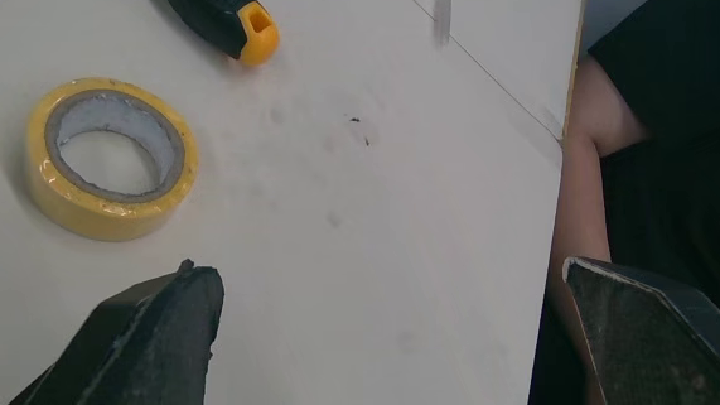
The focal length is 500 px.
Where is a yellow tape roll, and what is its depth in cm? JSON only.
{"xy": [90, 104], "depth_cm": 14.5}
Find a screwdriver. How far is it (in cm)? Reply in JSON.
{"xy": [213, 1], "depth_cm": 18.1}
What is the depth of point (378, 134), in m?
0.221
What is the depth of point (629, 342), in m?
0.079
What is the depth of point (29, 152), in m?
0.128
